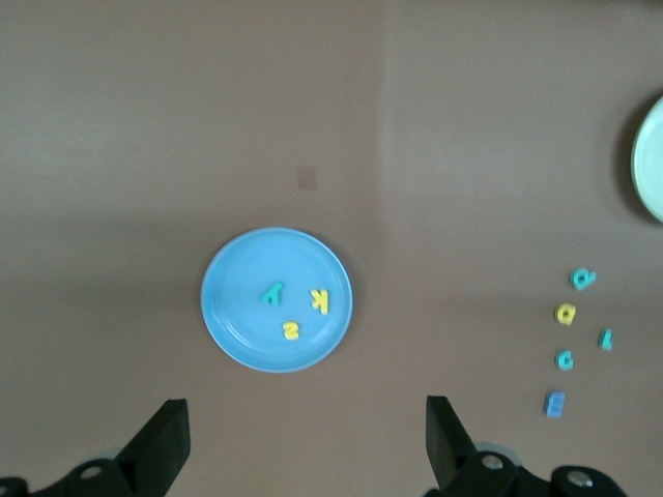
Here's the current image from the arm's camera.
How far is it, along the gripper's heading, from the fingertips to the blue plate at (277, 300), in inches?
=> 15.0 inches
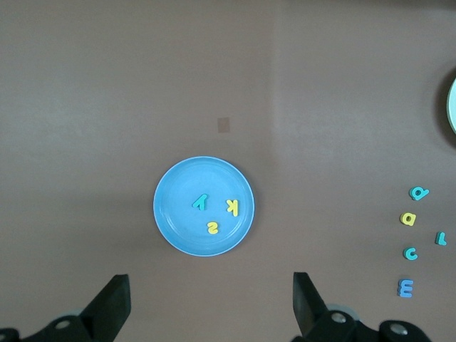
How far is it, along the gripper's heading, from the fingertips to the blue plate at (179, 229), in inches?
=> 15.4 inches
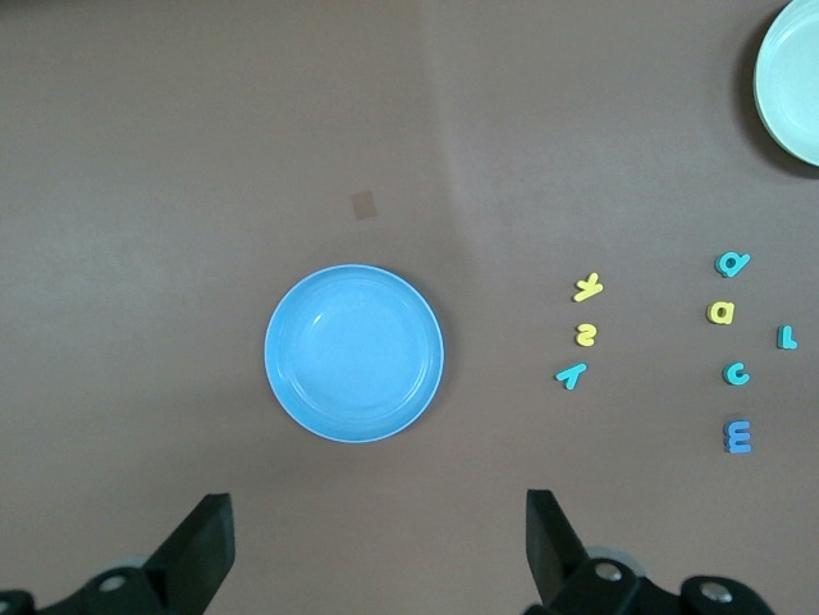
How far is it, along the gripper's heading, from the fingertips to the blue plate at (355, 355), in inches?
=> 15.8 inches
